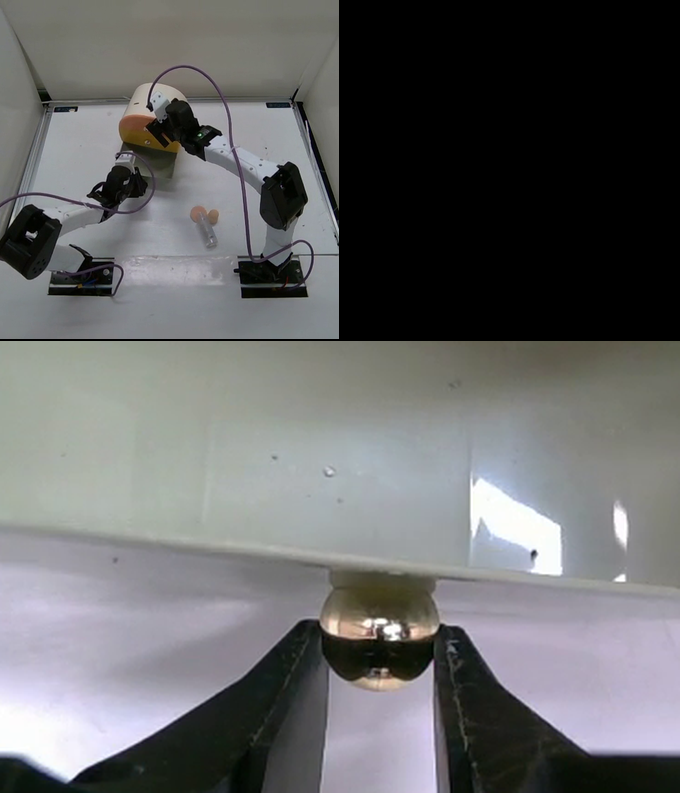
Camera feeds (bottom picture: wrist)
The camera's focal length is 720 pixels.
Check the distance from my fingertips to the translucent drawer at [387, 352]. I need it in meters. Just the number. 0.096
